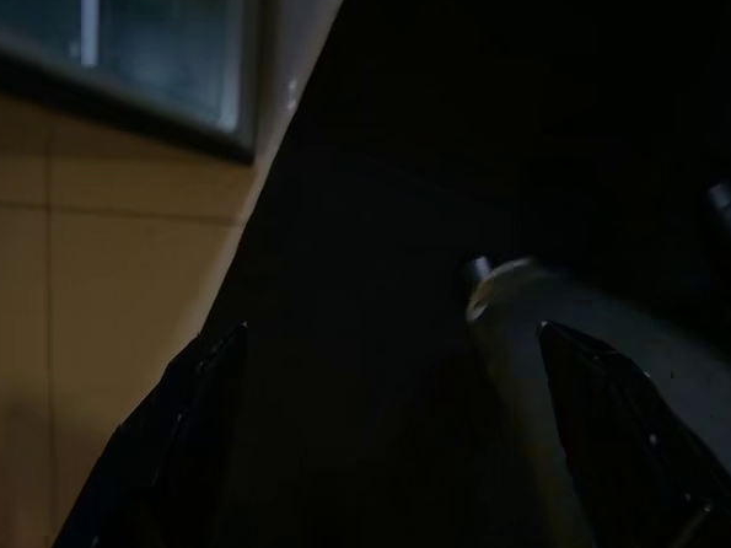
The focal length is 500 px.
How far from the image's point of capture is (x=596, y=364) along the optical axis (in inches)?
3.55

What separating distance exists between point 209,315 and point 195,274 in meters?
0.06

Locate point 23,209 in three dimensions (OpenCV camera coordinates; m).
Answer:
(-0.554, -0.105, 0.805)

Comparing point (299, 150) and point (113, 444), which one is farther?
point (299, 150)

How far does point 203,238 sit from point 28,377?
41.2cm

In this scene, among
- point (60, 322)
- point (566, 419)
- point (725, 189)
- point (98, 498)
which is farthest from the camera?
point (60, 322)

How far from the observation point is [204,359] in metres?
0.09

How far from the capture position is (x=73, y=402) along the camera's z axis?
79.7cm

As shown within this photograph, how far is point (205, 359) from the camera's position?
0.287ft

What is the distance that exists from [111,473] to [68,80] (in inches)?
13.93

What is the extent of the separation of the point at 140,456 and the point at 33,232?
892 millimetres

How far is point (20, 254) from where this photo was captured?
806 millimetres

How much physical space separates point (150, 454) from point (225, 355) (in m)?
0.03

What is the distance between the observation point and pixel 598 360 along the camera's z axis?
9.1 centimetres

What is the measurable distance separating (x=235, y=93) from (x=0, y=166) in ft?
1.62

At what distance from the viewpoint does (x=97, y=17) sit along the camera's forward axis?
15.25 inches

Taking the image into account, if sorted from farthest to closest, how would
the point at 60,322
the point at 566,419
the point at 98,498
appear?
the point at 60,322 → the point at 566,419 → the point at 98,498

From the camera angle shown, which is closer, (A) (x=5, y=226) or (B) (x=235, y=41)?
(B) (x=235, y=41)

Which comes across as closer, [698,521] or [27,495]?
[698,521]

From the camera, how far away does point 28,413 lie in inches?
32.04

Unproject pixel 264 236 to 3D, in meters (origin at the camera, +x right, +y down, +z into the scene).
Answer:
(-0.133, -0.051, 0.670)

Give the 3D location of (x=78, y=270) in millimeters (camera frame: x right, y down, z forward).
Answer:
(-449, -5, 778)

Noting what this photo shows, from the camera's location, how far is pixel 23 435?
2.681 ft
